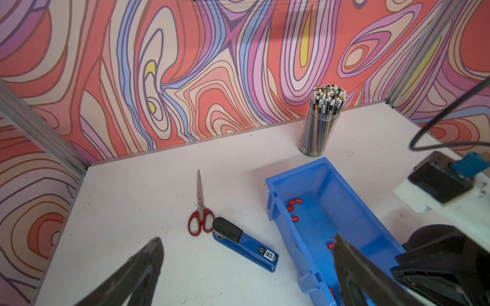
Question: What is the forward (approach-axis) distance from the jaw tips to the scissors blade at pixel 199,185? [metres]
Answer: 0.324 metres

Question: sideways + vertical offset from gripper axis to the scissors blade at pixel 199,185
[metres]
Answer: left: 0.129 metres / down: 0.210 metres

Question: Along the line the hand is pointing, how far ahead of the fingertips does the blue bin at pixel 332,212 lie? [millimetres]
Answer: 236 millimetres

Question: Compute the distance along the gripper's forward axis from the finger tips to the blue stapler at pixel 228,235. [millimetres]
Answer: 170 millimetres

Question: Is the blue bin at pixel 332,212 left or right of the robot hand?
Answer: right

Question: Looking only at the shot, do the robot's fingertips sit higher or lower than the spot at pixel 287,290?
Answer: higher

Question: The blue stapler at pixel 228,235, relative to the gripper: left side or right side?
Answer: left

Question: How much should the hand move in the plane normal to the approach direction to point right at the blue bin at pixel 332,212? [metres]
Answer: right: 0.205 metres / down: 0.215 metres

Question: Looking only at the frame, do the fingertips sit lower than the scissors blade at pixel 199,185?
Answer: yes

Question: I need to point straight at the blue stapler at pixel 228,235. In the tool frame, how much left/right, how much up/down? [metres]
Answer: left: 0.034 metres / down: 0.206 metres

